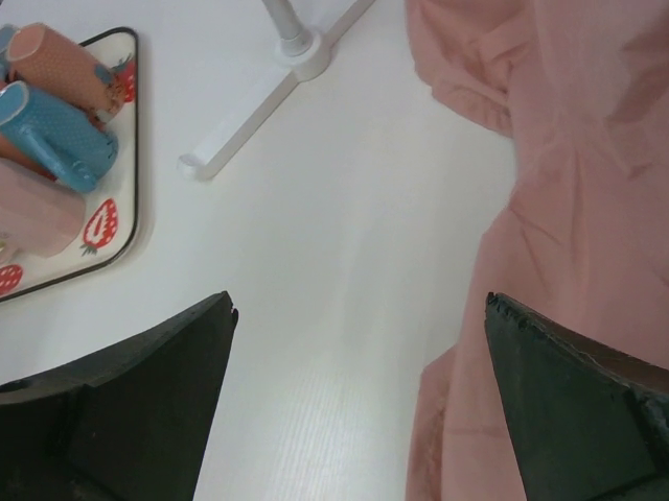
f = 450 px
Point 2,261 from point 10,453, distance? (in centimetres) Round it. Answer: The distance is about 58 cm.
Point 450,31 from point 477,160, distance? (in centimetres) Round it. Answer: The distance is about 13 cm.
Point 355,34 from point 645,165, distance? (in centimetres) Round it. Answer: The distance is about 39 cm.
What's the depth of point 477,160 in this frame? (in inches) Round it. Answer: It's about 16 in away.
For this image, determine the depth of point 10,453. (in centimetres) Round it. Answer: It's about 6 cm away.
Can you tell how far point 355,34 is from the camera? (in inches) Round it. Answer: Depth: 20 in.
